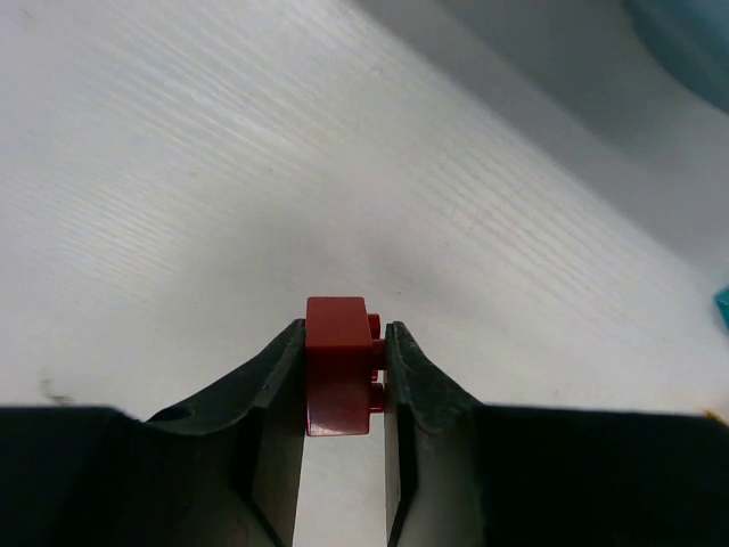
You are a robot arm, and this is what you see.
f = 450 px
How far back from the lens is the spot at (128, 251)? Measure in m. 0.189
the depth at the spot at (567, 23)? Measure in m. 0.174
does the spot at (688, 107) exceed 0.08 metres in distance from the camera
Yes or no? yes
